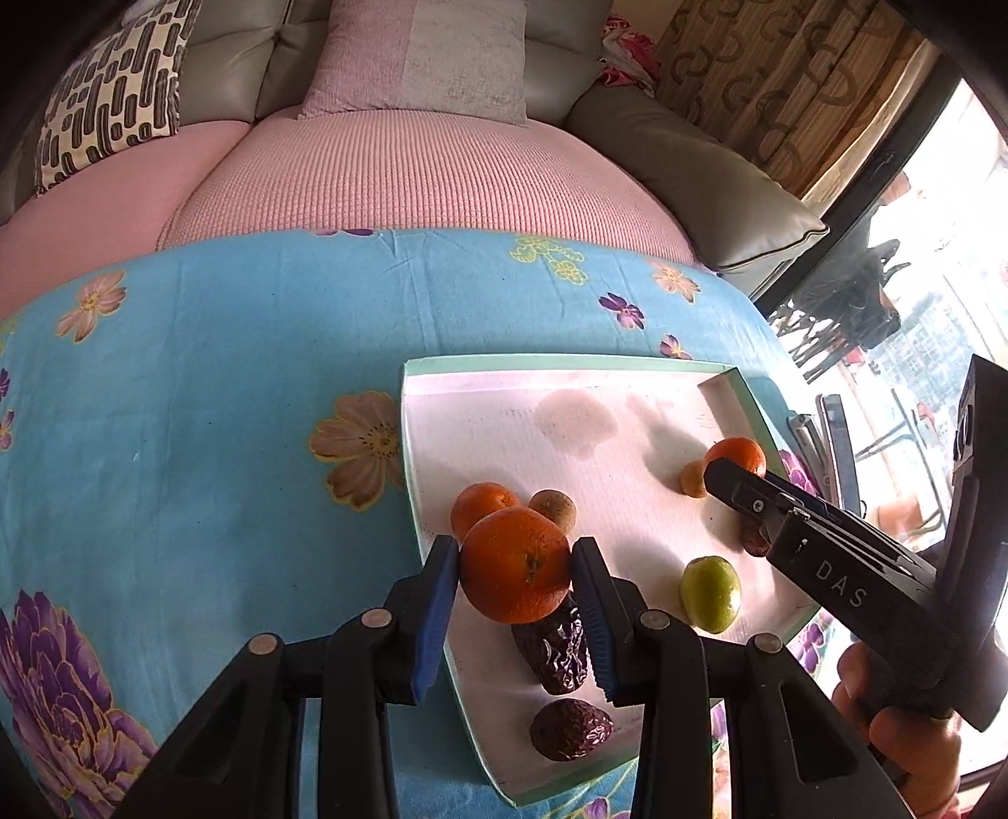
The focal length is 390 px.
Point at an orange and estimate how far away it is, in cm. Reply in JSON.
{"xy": [516, 555], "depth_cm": 11.1}
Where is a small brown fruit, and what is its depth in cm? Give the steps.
Location: (551, 504)
Opposite edges: (536, 492), (575, 522)
Size in the image = sqrt((575 - 536)^2 + (522 - 492)^2) = 49 px
Actual size ≈ 2.5 cm
Distance from the camera = focal length * actual size / size in the image = 390 * 2.5 / 49 = 19.9 cm
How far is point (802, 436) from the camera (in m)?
0.350
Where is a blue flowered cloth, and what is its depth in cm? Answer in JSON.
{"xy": [201, 473], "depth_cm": 16.1}
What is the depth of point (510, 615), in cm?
11.3
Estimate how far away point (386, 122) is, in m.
0.403
